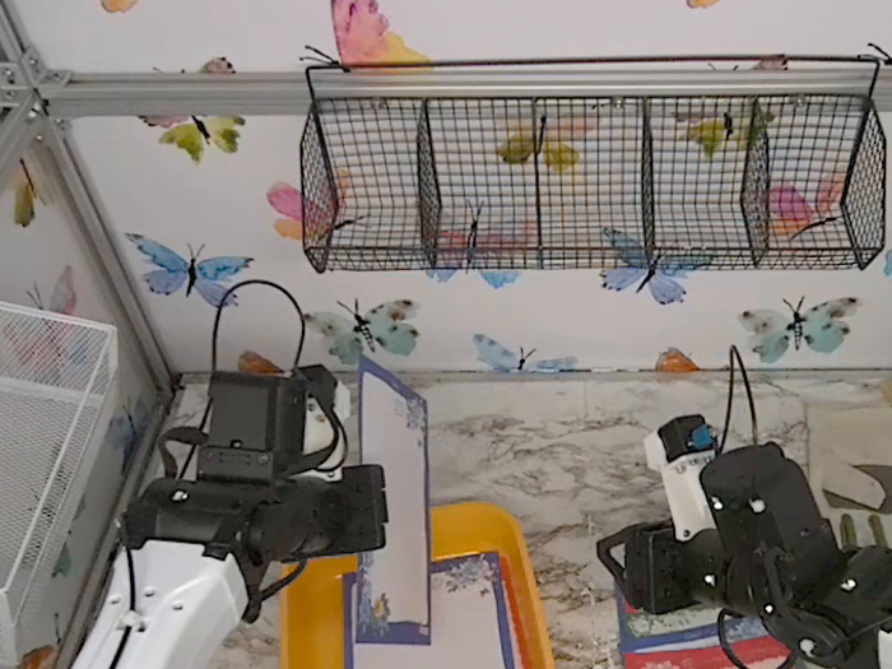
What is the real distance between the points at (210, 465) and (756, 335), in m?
0.793
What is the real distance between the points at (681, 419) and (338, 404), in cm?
27.0
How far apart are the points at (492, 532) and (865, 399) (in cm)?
52.4
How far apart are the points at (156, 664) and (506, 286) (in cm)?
76.3
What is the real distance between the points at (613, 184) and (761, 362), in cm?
36.7
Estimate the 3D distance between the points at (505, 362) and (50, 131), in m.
0.565
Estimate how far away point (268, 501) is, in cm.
58.6
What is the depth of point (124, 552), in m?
0.538
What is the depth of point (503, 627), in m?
0.993
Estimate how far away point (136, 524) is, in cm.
55.0
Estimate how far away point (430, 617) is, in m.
0.943
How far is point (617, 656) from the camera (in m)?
0.987
